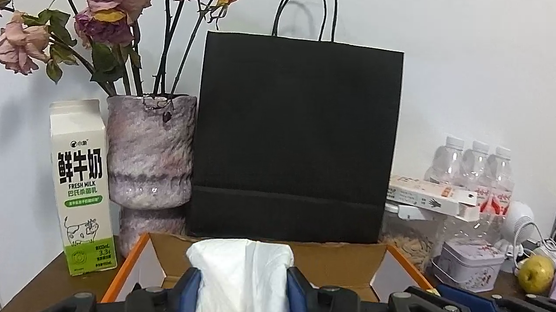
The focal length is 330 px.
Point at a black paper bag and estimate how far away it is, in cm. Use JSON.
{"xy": [294, 136], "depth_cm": 39.4}
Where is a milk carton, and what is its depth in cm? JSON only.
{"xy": [78, 135], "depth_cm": 36.2}
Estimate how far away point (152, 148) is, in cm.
39.2
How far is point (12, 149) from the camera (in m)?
0.535
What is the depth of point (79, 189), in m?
0.380
